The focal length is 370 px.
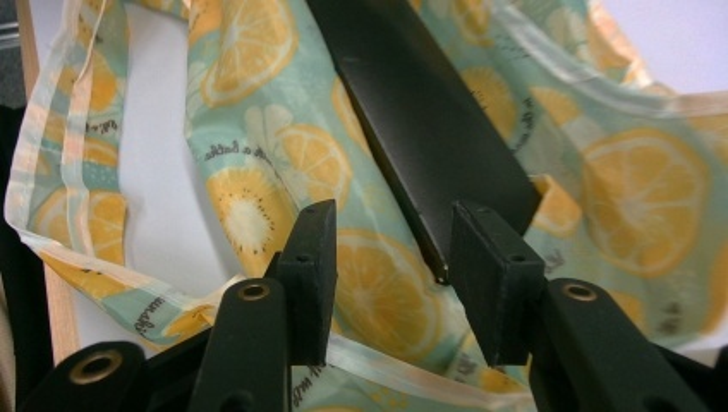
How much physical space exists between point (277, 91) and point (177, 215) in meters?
0.077

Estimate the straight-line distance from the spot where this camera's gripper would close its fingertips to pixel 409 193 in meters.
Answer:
0.021

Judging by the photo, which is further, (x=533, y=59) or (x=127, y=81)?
(x=127, y=81)

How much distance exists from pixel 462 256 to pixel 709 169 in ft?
0.282

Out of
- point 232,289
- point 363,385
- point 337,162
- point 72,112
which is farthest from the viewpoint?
point 72,112

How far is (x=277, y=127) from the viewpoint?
136 mm

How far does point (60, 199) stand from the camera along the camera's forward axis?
16.1 cm

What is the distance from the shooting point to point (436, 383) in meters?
0.086

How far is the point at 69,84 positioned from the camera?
0.611 feet

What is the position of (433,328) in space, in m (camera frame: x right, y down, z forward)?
(0.019, 0.033, 0.100)

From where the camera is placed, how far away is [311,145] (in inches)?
4.75

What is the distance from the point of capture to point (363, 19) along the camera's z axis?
163mm

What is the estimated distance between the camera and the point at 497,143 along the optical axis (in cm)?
14.3

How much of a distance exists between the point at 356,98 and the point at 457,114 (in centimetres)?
4.0

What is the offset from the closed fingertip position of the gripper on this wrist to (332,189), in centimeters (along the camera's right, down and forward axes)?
(-1.9, -1.1, 0.4)

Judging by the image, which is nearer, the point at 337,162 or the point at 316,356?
the point at 316,356

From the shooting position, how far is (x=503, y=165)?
0.139 meters

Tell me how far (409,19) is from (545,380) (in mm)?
153

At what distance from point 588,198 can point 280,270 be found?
12.3 centimetres

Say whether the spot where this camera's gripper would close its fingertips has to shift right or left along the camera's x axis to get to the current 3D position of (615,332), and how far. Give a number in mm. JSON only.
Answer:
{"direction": "right", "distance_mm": 30}

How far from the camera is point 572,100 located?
0.141 metres

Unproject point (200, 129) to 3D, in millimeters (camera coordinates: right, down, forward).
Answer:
(-64, -30, 145)

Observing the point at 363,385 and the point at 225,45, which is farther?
the point at 225,45

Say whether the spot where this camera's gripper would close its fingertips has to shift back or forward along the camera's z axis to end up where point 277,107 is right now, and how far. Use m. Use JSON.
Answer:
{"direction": "forward", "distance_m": 0.025}

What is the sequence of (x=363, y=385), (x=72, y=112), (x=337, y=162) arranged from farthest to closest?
1. (x=72, y=112)
2. (x=337, y=162)
3. (x=363, y=385)

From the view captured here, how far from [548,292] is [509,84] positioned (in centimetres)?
12.3

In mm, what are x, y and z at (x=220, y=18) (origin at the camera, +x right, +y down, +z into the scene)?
(-61, -81, 159)
